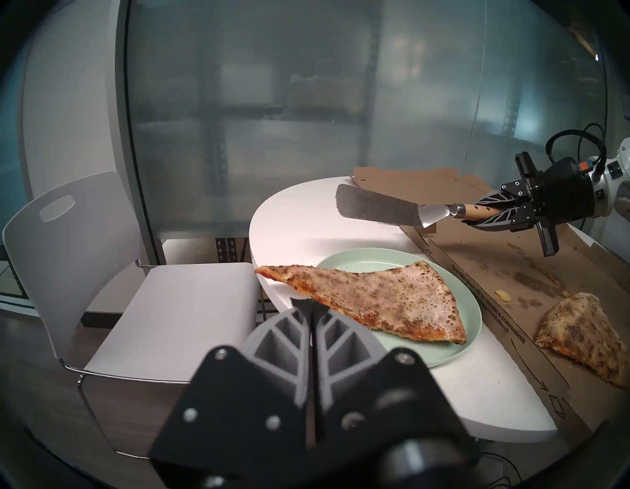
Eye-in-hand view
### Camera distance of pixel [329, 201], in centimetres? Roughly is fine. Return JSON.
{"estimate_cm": 58}

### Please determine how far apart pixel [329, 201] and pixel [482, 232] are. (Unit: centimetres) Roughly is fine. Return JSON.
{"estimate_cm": 34}

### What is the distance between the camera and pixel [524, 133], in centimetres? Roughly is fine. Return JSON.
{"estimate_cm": 97}

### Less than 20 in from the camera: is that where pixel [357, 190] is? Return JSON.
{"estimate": true}

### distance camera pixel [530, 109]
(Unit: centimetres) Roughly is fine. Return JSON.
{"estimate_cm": 91}

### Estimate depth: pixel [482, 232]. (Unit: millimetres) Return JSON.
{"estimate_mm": 460}

